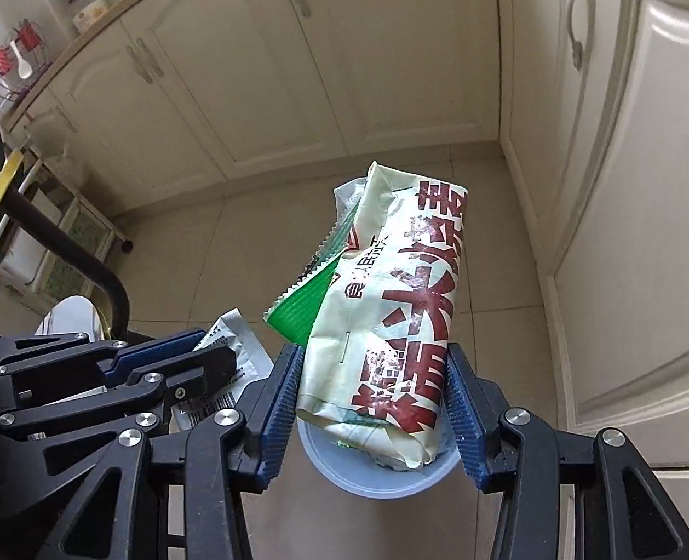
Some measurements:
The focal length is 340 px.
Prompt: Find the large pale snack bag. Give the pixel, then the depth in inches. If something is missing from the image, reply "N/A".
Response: (393, 320), 4.6 inches

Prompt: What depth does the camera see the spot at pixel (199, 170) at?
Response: Around 38.7 inches.

